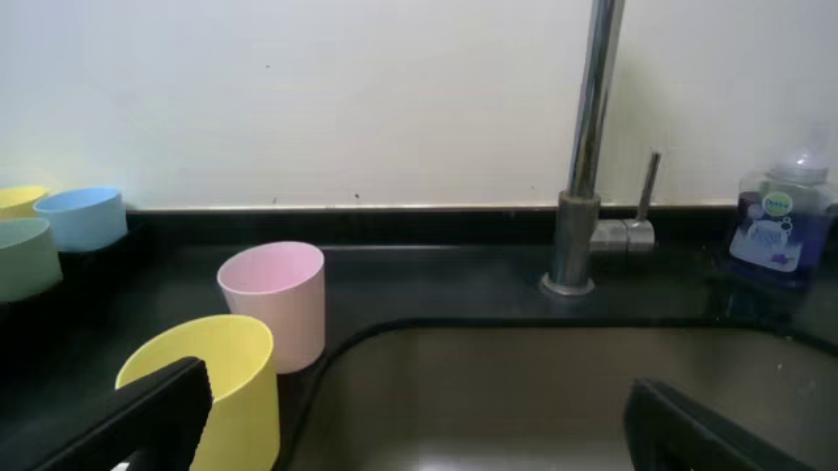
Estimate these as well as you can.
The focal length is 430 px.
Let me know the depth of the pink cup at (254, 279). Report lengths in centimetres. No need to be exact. That's 33 centimetres.
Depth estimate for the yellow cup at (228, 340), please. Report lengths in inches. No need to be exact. I'd say 10 inches.
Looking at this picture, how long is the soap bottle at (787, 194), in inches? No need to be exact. It's about 5 inches long.
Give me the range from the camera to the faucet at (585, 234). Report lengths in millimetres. Close to 378 millimetres.
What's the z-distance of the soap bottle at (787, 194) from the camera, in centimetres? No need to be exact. The soap bottle at (787, 194) sits about 40 centimetres away.
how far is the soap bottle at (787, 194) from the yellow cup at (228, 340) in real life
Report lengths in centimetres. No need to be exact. Around 50 centimetres.
